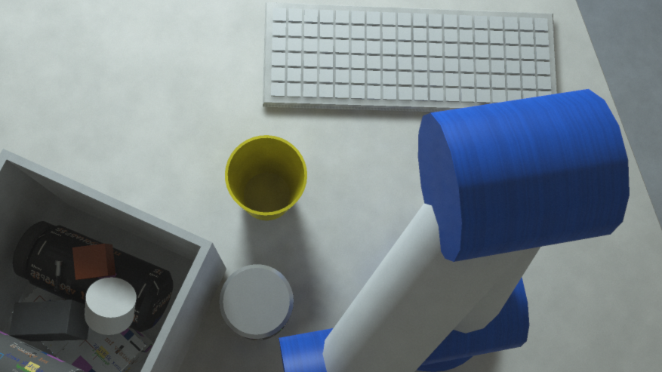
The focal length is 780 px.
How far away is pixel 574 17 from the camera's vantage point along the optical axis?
3.251 feet

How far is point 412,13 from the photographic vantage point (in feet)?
3.151

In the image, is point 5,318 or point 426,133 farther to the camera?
point 5,318

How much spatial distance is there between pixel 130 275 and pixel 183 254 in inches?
4.84

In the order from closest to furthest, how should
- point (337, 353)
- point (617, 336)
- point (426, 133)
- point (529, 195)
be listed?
point (529, 195)
point (426, 133)
point (337, 353)
point (617, 336)

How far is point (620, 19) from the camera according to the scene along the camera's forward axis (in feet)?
6.566

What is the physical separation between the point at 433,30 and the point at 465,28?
0.041 meters

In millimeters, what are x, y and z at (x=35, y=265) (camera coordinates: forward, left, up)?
(749, 282, -76)

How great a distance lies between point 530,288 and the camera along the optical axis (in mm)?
914

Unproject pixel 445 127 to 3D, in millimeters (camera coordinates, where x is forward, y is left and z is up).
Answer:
(493, -72, 37)

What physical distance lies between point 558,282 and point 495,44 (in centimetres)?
29.8

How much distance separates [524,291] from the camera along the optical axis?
28.23 inches

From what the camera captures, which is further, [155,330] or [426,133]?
[155,330]

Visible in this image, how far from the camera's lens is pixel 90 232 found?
88.7cm

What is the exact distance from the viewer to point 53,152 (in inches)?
35.66

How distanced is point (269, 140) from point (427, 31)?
0.268 meters

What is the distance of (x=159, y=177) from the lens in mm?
909

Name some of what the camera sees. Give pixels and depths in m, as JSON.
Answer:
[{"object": "cylinder", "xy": [109, 305], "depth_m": 0.692}, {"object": "cup", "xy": [266, 176], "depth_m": 0.914}, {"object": "jar", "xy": [127, 268], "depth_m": 0.746}, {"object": "block", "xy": [49, 321], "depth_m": 0.721}]
